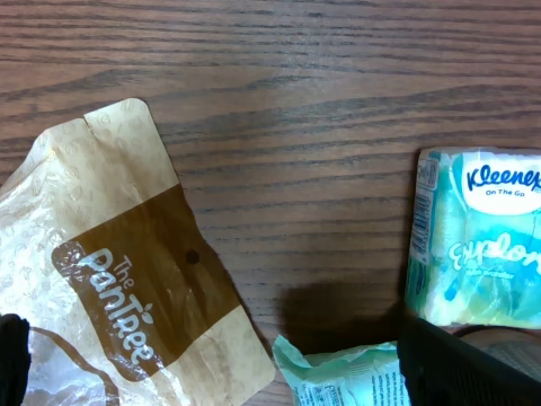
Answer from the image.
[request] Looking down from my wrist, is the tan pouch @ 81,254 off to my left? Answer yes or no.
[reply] yes
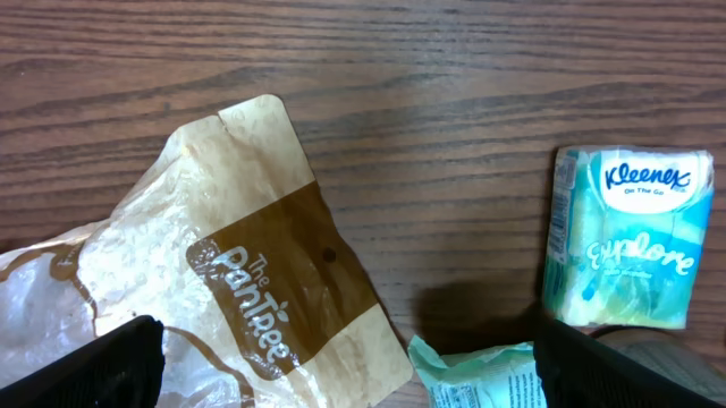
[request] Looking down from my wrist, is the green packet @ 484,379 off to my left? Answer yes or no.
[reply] no
